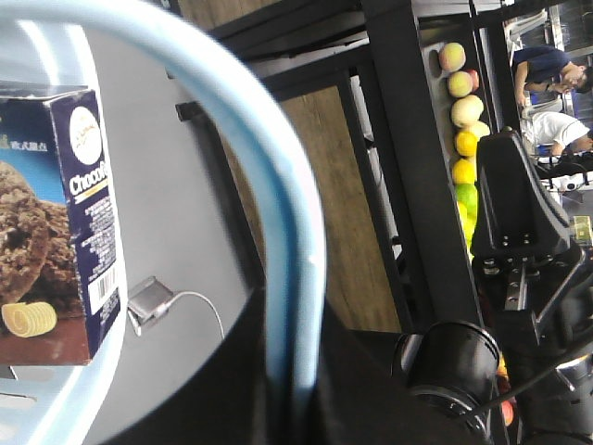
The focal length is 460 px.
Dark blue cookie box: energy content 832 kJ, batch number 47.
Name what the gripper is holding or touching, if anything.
Apparently the pale blue curved loop.

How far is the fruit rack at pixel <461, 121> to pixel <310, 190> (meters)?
1.394 meters

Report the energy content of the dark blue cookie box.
The energy content of the box is 832 kJ.

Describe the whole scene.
A pale blue curved loop crosses the view, with a dark blue cookie box on the left above a grey floor. Behind it is a dark rack with wood-coloured panels and a row of colourful fruit. Black mechanical parts are on the right, and people are visible in the background.

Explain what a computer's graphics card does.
A graphics card processes and produces the images shown on a computer's display.

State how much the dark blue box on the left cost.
Can't tell from the photo.

